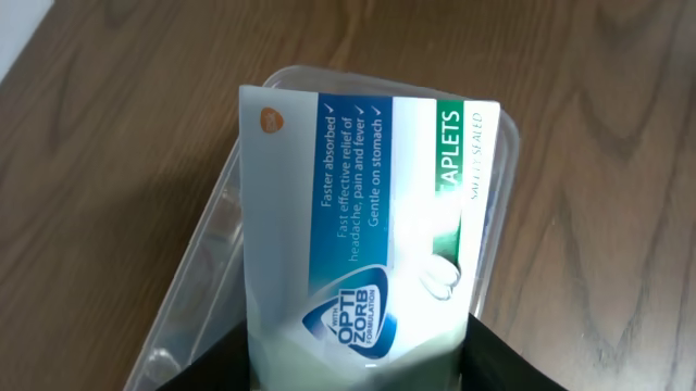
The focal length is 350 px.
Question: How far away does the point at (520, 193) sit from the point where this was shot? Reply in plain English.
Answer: Maybe 24.7 centimetres.

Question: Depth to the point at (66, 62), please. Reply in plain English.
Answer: Around 36.0 centimetres.

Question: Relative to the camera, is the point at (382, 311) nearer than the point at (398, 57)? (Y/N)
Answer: Y

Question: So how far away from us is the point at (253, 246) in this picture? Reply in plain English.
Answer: It's about 6.8 centimetres away.

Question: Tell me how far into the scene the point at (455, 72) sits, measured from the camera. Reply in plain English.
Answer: Looks like 28.5 centimetres.

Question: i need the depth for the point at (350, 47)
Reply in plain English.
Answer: 31.1 centimetres.

